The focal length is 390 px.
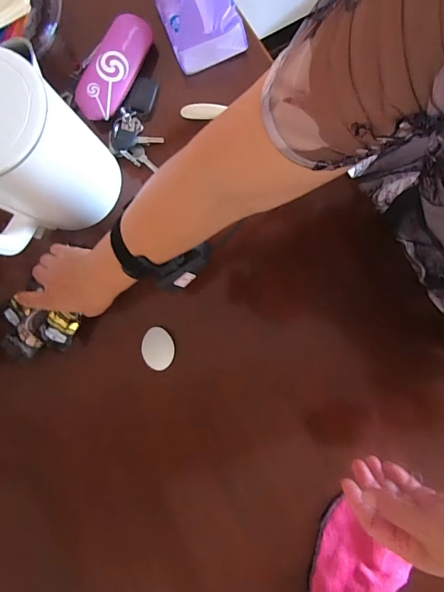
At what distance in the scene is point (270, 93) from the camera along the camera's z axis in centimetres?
21.6

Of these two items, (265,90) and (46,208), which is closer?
(265,90)

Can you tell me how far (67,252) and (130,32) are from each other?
0.33m

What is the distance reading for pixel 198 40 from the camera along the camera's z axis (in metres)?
0.47

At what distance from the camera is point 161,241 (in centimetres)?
34.8

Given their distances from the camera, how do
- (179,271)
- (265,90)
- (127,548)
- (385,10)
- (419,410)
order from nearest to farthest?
1. (385,10)
2. (265,90)
3. (179,271)
4. (127,548)
5. (419,410)

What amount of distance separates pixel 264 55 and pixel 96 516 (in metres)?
0.69

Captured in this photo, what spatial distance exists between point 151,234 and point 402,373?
600mm

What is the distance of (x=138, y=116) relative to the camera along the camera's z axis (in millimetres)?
534

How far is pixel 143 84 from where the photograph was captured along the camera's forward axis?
52.1cm

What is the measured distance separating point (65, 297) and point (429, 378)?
2.068ft

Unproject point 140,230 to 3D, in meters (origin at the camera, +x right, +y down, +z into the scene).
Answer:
(-0.075, -0.062, 0.340)

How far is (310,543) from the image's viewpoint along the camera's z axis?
531 mm

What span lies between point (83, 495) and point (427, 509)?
0.43 m

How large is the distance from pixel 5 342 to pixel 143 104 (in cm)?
37.9

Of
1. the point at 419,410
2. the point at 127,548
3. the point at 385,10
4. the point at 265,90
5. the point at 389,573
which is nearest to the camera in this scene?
the point at 385,10

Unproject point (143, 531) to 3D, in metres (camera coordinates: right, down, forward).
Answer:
(-0.111, 0.312, 0.575)

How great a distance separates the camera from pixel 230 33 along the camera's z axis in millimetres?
475

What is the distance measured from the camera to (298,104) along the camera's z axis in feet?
0.66

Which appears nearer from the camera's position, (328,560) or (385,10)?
(385,10)

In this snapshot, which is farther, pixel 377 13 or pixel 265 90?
pixel 265 90

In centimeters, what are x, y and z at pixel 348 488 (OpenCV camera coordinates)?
(12.4, 18.8, 43.5)

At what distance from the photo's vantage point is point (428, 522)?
1.178ft
